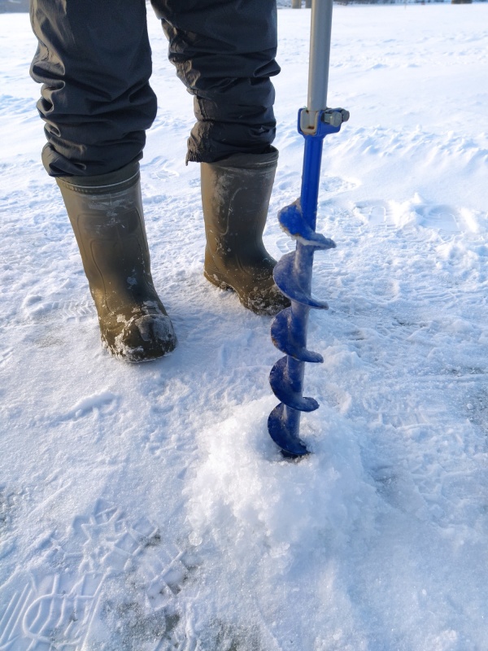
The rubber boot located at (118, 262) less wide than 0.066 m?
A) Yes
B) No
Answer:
B) No
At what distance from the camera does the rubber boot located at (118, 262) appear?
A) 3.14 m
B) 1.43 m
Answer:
B) 1.43 m
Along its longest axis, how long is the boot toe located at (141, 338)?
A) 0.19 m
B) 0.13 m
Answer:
B) 0.13 m
